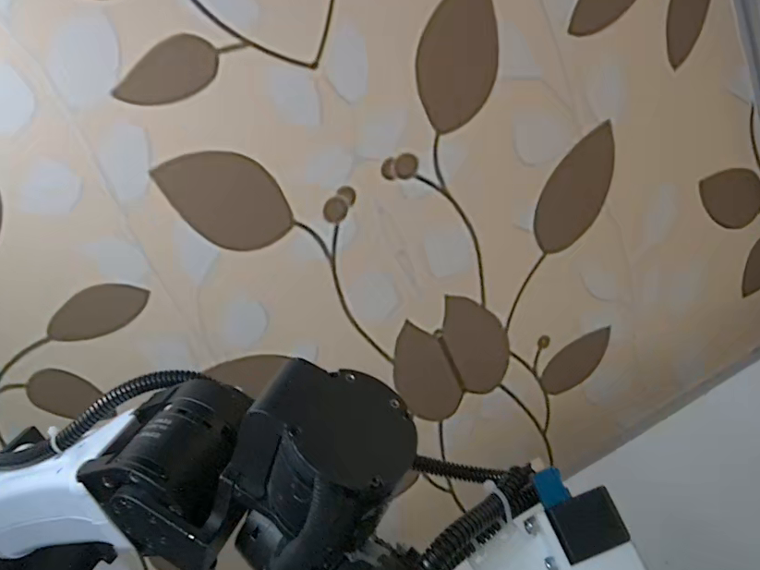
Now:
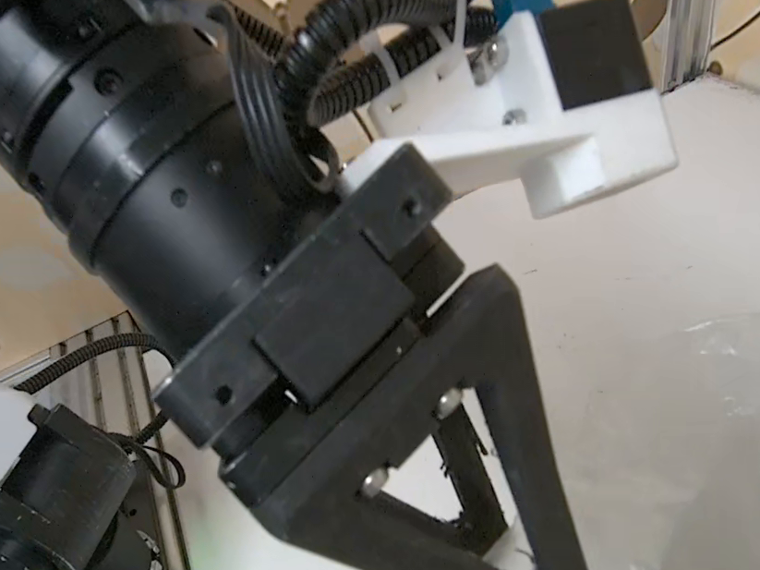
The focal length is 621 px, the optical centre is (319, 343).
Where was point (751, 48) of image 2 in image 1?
out of view
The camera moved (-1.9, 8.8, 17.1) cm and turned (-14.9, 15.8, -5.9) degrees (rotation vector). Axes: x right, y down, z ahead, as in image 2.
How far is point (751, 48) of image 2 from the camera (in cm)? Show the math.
In image 1: out of view, so can't triangulate
Depth ≈ 69.5 cm
